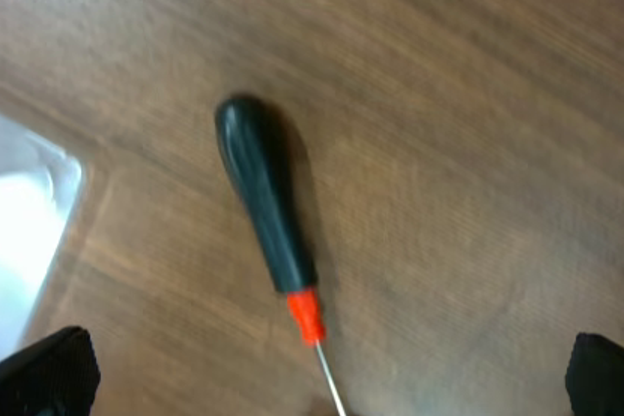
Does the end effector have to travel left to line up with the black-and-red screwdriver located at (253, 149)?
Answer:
Yes
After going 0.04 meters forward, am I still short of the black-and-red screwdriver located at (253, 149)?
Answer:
Yes
